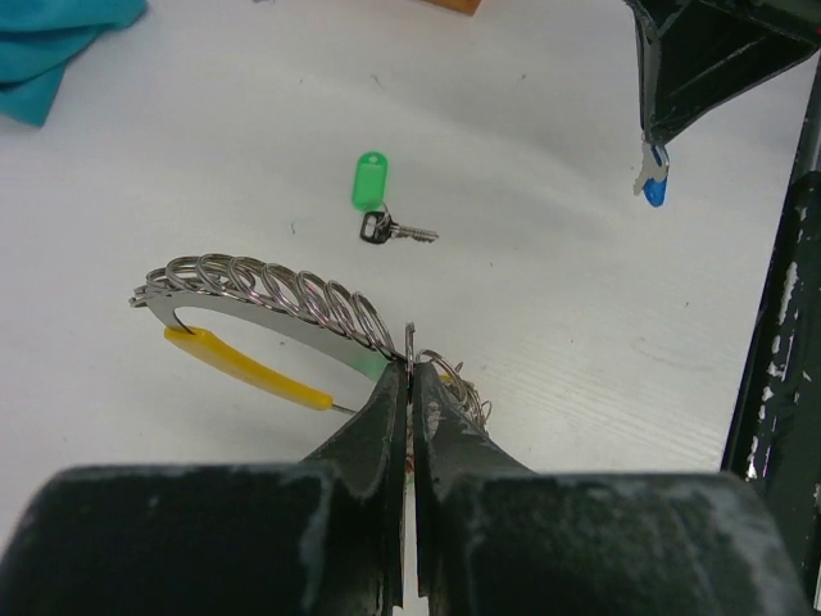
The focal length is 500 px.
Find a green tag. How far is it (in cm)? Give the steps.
Position in the image: (372, 166)
Edges: (354, 179), (384, 184)
Apparent size = sqrt((384 - 354)**2 + (184 - 179)**2) = 30 px
Physical size ~ 2.2 cm
Distance = focal length * physical size / apparent size = 500 * 2.2 / 30 = 36.7 cm
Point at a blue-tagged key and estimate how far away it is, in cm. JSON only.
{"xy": [651, 182], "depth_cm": 28.6}
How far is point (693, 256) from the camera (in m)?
0.334
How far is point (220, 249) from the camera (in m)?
0.337
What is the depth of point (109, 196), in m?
0.350
